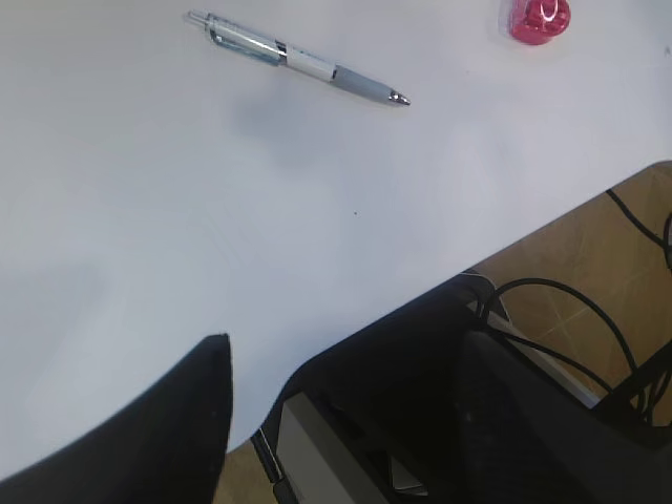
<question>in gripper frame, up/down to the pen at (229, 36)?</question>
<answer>up 0.072 m</answer>
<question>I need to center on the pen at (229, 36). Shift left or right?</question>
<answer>left</answer>
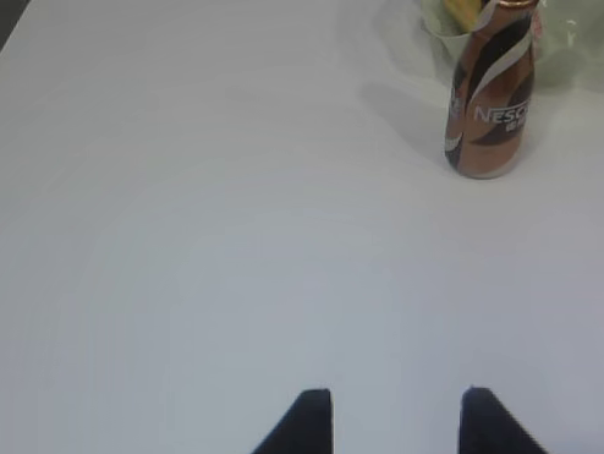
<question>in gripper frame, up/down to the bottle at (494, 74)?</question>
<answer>up 0.052 m</answer>
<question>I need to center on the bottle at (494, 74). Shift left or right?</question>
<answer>right</answer>
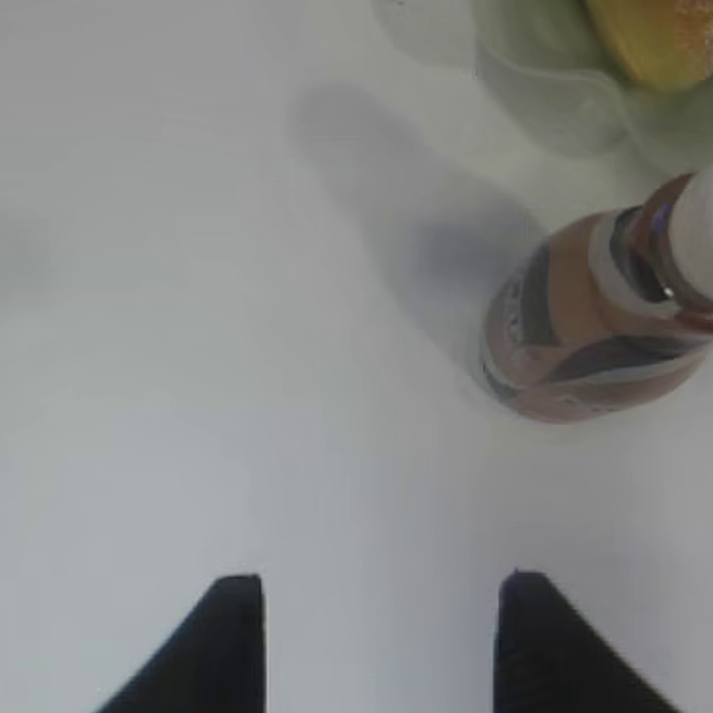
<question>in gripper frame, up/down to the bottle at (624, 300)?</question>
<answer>up 0.009 m</answer>
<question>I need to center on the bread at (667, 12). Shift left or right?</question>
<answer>right</answer>
